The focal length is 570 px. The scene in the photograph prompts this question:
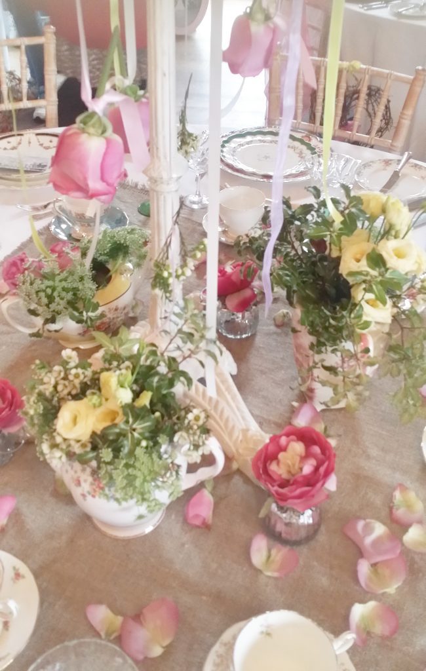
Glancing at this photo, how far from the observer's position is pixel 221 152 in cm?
121

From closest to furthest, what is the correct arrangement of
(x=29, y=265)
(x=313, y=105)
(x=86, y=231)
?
(x=29, y=265) < (x=86, y=231) < (x=313, y=105)

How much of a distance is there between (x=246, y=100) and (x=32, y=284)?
3093 mm

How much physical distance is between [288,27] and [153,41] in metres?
0.13

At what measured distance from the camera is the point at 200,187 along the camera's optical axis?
3.81 ft

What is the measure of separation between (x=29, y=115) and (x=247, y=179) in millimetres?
2333

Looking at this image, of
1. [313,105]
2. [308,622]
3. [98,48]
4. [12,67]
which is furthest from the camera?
[12,67]

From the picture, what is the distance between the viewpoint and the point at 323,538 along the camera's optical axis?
2.17ft

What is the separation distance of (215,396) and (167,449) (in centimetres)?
18

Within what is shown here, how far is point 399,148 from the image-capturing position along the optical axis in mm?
1444

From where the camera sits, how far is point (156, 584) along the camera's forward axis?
2.02 feet

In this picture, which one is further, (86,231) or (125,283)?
(86,231)

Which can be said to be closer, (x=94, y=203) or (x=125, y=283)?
(x=94, y=203)

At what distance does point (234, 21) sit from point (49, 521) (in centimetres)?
58

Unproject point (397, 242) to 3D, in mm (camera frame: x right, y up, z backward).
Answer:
(203, 102, -629)

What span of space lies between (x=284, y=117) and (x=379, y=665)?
0.52 meters

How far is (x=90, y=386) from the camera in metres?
0.61

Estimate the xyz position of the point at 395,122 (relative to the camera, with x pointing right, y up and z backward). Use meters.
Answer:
(0.71, 0.83, -2.22)

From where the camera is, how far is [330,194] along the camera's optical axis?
1.10m

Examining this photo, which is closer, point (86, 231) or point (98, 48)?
point (86, 231)

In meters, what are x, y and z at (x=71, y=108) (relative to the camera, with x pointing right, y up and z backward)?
(-0.69, 1.10, -2.77)

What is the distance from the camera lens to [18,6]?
3.03 meters

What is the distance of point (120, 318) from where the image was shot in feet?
2.90
